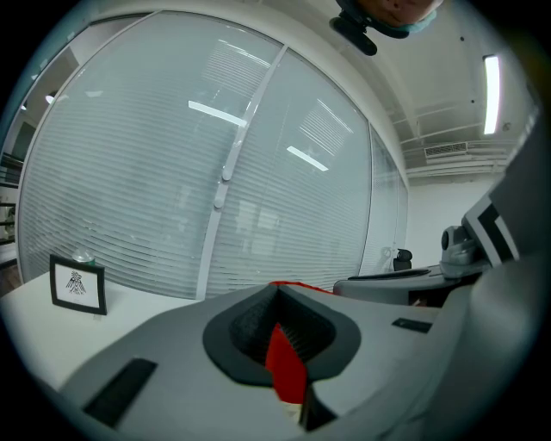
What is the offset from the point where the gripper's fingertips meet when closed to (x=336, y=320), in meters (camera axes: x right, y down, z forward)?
(0.019, -0.009, -0.065)

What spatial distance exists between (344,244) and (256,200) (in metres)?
0.616

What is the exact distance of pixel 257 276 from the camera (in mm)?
472

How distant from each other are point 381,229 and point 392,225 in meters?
0.432

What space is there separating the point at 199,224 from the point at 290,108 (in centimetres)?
67.2

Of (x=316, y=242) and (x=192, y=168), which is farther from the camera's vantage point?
(x=316, y=242)

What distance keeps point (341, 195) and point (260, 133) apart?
1.818 feet

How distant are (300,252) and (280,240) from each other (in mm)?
124

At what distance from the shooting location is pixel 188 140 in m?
0.346

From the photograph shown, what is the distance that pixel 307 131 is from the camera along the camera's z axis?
1.910 ft

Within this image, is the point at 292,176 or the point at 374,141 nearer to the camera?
the point at 292,176

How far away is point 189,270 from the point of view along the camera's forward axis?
0.362 meters

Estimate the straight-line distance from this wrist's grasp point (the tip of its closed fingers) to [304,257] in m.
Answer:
0.505

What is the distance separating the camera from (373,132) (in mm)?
1048

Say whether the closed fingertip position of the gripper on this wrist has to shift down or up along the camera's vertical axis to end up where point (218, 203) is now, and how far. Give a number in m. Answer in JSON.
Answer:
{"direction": "up", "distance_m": 0.101}

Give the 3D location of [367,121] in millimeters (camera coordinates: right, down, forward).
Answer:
(974, -1035, 1001)

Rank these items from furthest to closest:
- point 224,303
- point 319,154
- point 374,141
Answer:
point 374,141 → point 319,154 → point 224,303

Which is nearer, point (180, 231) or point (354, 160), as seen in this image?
point (180, 231)

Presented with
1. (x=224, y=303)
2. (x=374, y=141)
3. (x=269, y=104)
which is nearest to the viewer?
(x=224, y=303)

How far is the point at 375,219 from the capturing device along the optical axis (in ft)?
3.237

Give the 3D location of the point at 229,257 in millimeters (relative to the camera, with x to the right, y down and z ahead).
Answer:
(-156, 131, 421)

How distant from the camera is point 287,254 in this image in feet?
1.750

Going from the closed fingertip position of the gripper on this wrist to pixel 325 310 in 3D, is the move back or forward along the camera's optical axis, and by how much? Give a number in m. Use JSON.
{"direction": "back", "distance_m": 0.055}

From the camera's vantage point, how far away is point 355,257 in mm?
822

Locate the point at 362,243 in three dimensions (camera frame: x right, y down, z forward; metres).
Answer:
(0.673, 0.188, 0.873)

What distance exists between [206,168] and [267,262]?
403mm

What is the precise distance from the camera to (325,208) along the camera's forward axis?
64.1 cm
